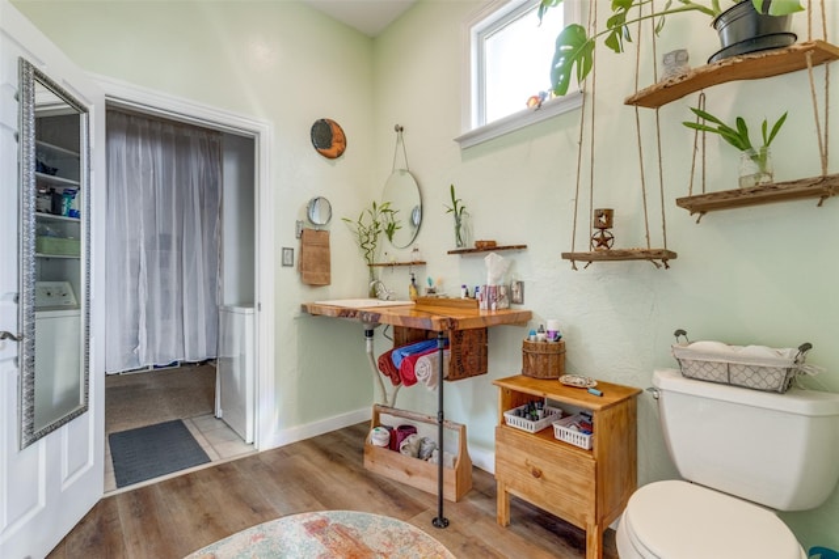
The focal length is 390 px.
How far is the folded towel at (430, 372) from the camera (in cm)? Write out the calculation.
Edge pixels: (431, 352), (431, 390)
Actual span ≈ 18.8 cm
Apparent span = 390 − 352 = 38 px
Distance = focal length × actual span / apparent span = 390 × 18.8 / 38 = 192.9 cm
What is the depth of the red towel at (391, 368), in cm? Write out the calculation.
Edge pixels: (386, 351), (395, 386)
Actual span ≈ 19.9 cm
Apparent span = √((395 − 386)² + (386 − 351)²) = 36 px
Distance = focal length × actual span / apparent span = 390 × 19.9 / 36 = 215.6 cm
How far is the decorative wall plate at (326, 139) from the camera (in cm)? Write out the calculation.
Edge pixels: (328, 118), (328, 159)
Actual span ≈ 29.1 cm
Apparent span = 159 − 118 = 41 px
Distance = focal length × actual span / apparent span = 390 × 29.1 / 41 = 276.8 cm
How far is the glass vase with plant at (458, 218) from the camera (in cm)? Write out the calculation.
Edge pixels: (450, 184), (465, 247)
Actual span ≈ 38.4 cm
Apparent span = √((465 − 450)² + (247 − 184)²) = 65 px
Distance = focal length × actual span / apparent span = 390 × 38.4 / 65 = 230.4 cm
